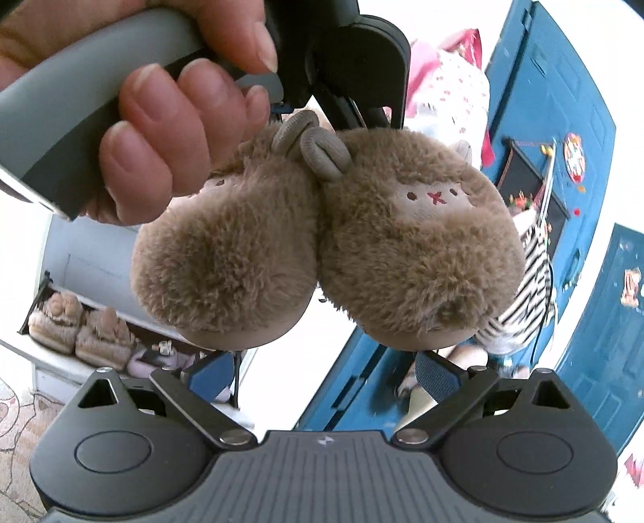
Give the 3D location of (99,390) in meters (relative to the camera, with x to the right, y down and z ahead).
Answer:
(-0.069, 0.034, 0.068)

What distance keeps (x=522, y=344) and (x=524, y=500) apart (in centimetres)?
87.2

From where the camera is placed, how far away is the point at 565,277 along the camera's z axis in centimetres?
99.7

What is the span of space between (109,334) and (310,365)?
46.2 centimetres

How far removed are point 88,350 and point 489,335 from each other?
2.830ft

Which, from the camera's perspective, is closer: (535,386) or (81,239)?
(535,386)

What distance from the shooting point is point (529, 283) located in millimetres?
703

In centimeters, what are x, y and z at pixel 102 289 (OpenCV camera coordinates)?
(-51.5, 2.4, 55.6)

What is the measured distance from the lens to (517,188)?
75.2 cm

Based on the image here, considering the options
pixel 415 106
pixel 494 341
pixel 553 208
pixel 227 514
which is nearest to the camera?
pixel 227 514

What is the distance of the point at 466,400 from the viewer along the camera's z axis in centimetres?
7.0

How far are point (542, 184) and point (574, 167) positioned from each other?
0.32 metres

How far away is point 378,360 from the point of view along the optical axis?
75.8 cm

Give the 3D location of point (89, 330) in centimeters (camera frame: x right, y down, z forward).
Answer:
(-42.7, 9.3, 41.7)

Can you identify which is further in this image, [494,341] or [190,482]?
[494,341]

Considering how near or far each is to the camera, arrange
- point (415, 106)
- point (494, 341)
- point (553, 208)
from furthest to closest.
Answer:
point (553, 208), point (494, 341), point (415, 106)

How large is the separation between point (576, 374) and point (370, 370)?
87.19 inches

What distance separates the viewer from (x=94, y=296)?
552 mm

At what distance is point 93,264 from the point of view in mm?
532

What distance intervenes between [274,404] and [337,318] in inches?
10.99

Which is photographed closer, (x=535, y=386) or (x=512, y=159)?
(x=535, y=386)

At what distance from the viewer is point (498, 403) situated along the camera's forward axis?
0.08 m

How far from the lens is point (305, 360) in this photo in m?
0.70
